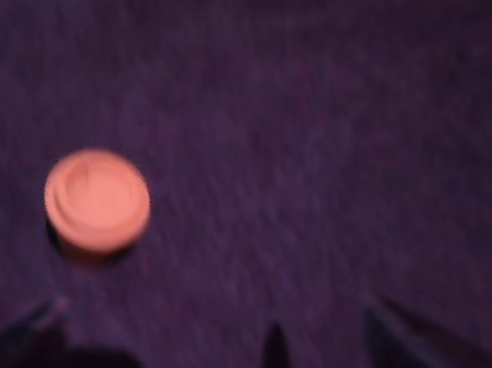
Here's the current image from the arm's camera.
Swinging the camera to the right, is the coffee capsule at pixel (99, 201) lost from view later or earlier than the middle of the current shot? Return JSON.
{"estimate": "earlier"}
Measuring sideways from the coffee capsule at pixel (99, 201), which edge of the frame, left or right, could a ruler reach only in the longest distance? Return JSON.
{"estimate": "right"}
